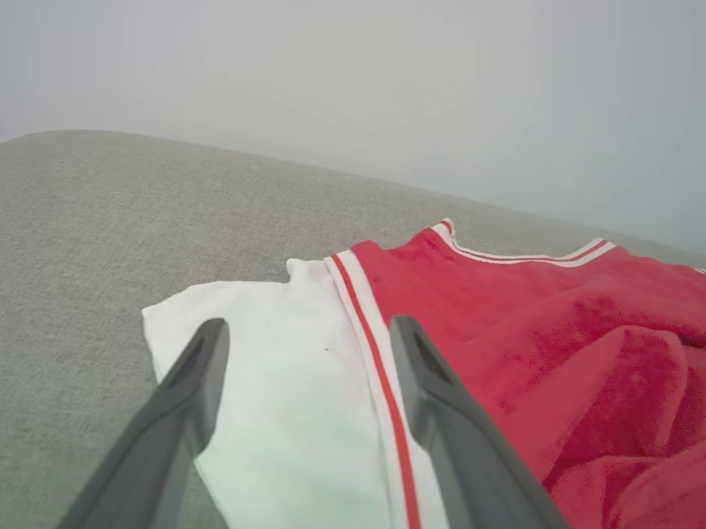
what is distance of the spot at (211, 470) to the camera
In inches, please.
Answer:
Around 5.6 inches
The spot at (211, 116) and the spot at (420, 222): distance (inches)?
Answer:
Around 14.6 inches
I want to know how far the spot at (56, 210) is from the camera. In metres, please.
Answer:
Around 0.252 metres
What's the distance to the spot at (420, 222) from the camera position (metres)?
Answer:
Around 0.323 metres
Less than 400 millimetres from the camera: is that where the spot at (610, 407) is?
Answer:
Yes
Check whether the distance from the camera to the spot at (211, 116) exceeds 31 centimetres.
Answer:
Yes
